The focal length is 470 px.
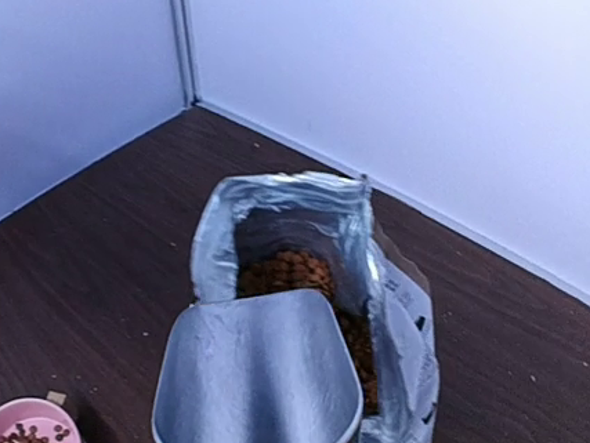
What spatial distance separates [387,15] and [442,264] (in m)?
0.351

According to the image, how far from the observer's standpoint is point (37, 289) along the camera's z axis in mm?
583

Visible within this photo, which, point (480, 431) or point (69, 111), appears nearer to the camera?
point (480, 431)

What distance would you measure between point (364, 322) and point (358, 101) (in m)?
0.480

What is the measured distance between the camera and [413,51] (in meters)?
0.606

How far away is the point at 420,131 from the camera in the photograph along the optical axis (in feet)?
2.195

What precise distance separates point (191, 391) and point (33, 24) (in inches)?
28.86

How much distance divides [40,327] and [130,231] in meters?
0.201

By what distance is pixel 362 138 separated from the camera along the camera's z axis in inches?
29.43

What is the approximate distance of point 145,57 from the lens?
2.770 feet

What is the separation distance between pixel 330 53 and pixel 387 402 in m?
0.583

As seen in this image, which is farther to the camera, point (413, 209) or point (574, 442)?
point (413, 209)

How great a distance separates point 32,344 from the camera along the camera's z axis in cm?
51.6

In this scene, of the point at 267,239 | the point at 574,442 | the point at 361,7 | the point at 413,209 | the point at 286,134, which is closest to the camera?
the point at 267,239

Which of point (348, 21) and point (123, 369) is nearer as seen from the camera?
point (123, 369)

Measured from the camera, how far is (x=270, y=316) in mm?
157

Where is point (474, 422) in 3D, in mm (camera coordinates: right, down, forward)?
(202, 220, 462)

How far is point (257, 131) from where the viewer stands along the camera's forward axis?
867 mm

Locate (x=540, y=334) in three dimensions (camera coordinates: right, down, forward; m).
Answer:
(0.323, 0.145, 0.545)

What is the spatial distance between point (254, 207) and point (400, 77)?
17.89 inches

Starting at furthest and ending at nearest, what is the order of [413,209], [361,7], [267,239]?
[413,209]
[361,7]
[267,239]

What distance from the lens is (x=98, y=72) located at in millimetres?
775

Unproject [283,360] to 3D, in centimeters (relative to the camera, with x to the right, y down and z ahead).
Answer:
(-0.3, 4.4, 14.3)
